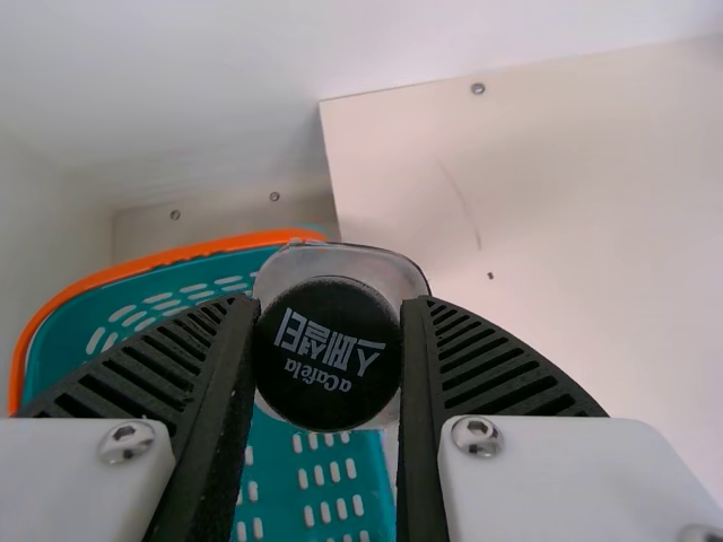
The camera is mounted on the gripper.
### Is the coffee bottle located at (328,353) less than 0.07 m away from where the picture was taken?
no

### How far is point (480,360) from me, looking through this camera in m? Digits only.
0.093

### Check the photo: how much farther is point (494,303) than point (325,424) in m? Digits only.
0.281

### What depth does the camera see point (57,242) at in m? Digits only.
0.490

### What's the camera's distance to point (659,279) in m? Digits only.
0.391

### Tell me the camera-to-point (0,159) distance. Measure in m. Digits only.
0.429

